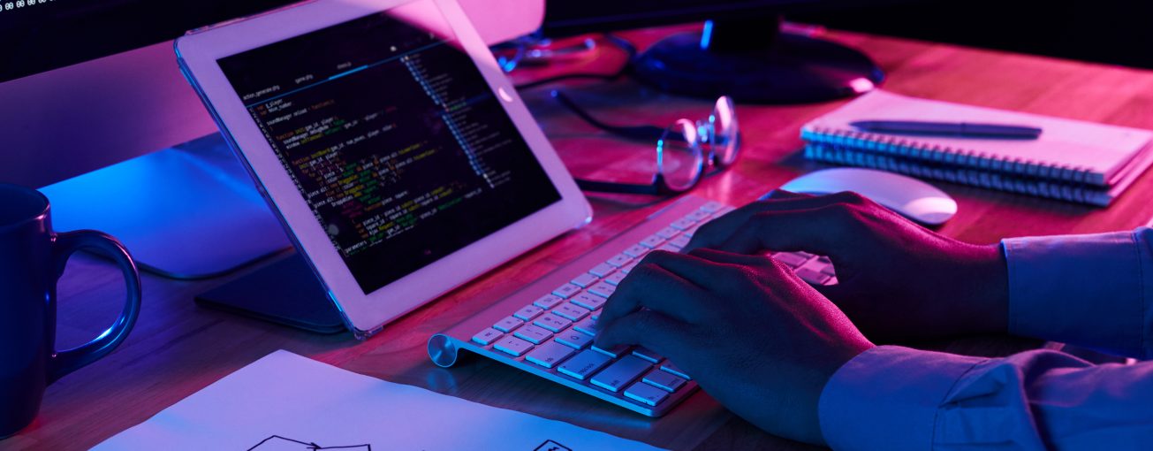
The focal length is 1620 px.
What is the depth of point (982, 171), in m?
1.146
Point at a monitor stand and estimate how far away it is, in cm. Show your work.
Pixel: (174, 210)
Edge pixels: (41, 189), (280, 226)
Apparent size = √((280 − 41)² + (226 − 189)²) = 242 px
True size ≈ 16.5 cm
Distance from the camera = focal length × true size / apparent size = 1620 × 16.5 / 242 = 110.5 cm
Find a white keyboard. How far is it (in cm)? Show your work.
Pixel: (574, 314)
Edge pixels: (443, 366), (827, 258)
Apparent size = √((827 − 443)² + (366 − 258)²) = 399 px
True size ≈ 22.8 cm
Distance from the camera = focal length × true size / apparent size = 1620 × 22.8 / 399 = 92.6 cm
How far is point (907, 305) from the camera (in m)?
0.951
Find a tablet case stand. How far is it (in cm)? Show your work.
Pixel: (279, 296)
Edge pixels: (197, 295), (335, 306)
Apparent size = √((335 − 197)² + (306 − 295)²) = 138 px
True size ≈ 8.4 cm
Distance from the camera = focal length × true size / apparent size = 1620 × 8.4 / 138 = 98.6 cm
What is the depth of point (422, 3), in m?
1.063
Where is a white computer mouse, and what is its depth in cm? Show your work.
Pixel: (880, 190)
Edge pixels: (781, 186), (956, 207)
Apparent size = √((956 − 781)² + (207 − 186)²) = 176 px
True size ≈ 11.9 cm
Distance from the camera = focal length × true size / apparent size = 1620 × 11.9 / 176 = 109.5 cm
